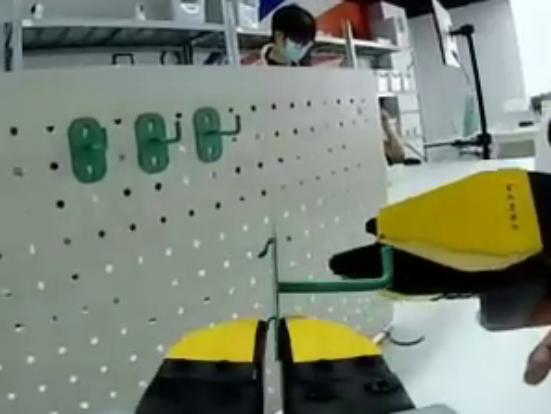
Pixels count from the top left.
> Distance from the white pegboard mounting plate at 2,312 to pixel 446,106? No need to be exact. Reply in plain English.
I get 5.4 metres.
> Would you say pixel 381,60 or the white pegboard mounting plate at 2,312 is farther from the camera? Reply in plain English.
That would be pixel 381,60.
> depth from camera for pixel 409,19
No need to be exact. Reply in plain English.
Looks like 5.0 metres.
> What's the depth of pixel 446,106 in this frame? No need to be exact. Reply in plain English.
Estimated at 4.8 metres.
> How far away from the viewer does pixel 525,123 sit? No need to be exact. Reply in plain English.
3.2 metres from the camera.
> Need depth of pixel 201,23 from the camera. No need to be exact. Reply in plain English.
That's 2.5 metres.
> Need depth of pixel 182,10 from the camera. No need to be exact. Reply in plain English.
That's 2.4 metres.
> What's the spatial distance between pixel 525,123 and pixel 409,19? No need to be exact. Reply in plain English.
2.7 metres or so.
